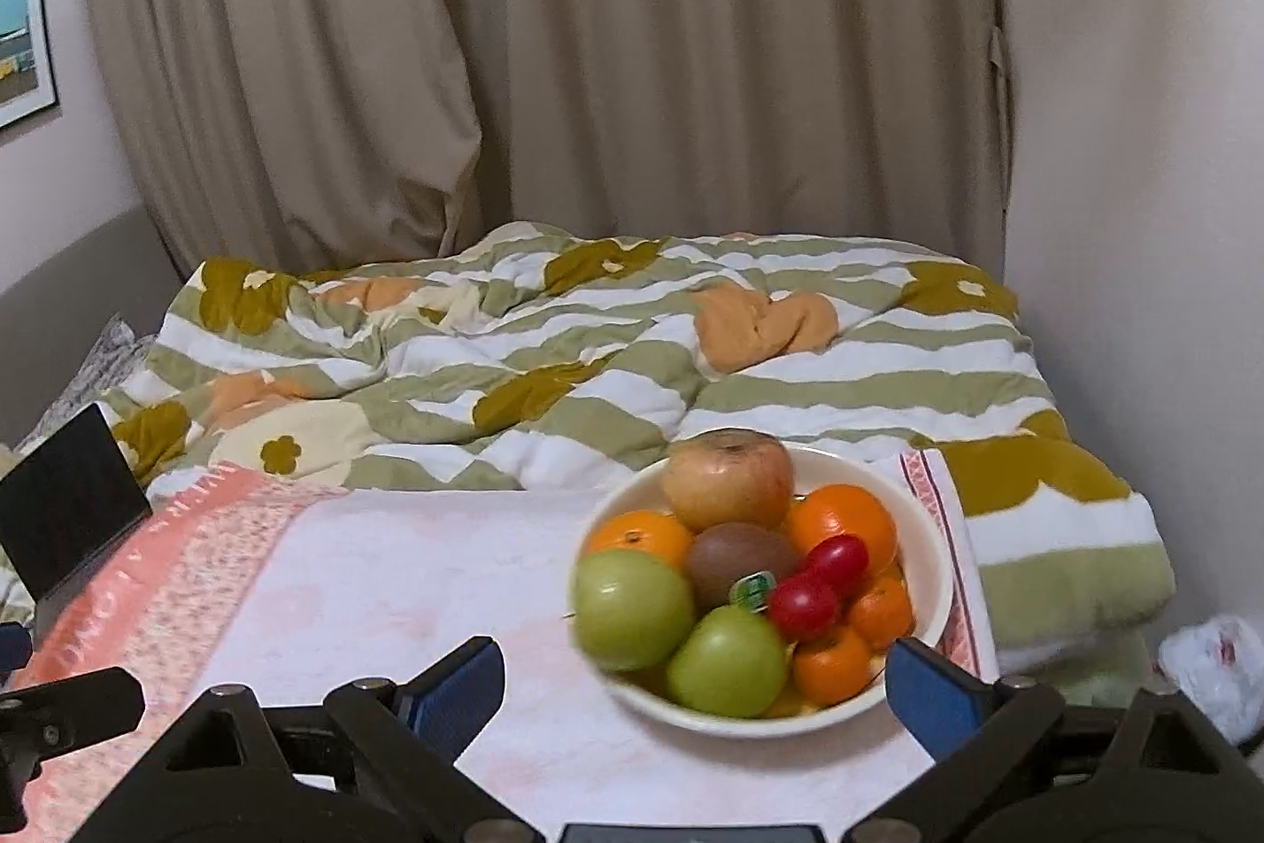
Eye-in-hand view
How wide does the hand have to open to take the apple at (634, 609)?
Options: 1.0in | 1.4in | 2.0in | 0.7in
2.0in
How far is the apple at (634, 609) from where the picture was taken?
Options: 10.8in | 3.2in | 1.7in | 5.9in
10.8in
